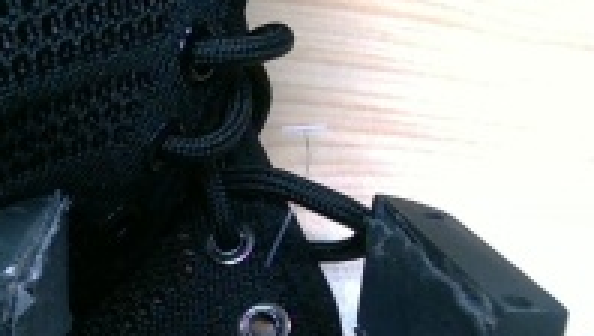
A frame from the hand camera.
Input: Can you tell how far the surface at (70, 154) is from the camera? [cm] Answer in a sentence.
Output: The distance between the lens and the surface at (70, 154) is 9.0 centimetres.
Input: Can you tell how far the surface at (469, 289) is from the camera? [cm] Answer in a sentence.
Output: The distance between the lens and the surface at (469, 289) is 8.2 centimetres.
Input: Can you tell how far the surface at (163, 325) is from the camera? [cm] Answer in a sentence.
Output: The distance between the lens and the surface at (163, 325) is 9.8 centimetres.
